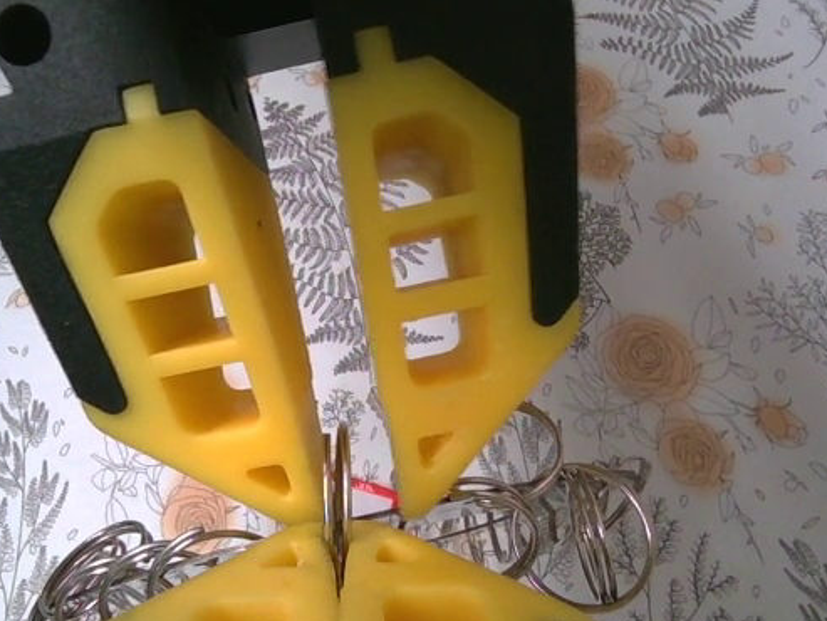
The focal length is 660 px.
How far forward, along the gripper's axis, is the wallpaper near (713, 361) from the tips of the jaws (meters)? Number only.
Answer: 0.170
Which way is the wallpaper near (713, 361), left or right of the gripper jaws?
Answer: right
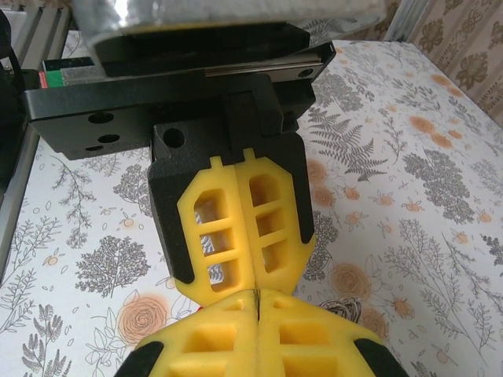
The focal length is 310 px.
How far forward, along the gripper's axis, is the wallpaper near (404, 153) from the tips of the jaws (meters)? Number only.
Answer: 0.352
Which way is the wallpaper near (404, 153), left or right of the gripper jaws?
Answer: right
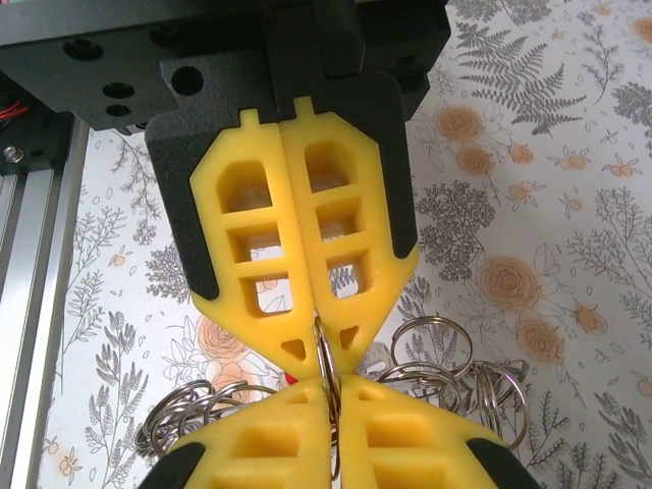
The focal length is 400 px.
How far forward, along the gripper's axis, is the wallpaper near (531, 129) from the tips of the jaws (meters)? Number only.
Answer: 0.274
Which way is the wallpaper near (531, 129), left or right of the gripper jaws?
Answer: right
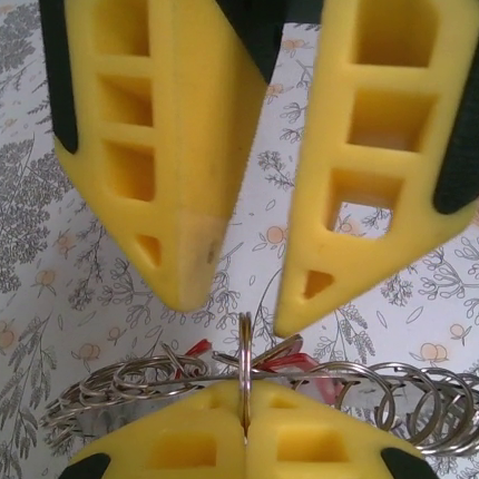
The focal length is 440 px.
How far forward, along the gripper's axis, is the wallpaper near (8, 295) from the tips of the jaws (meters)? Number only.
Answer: 0.186
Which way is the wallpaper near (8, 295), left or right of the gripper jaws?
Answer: left
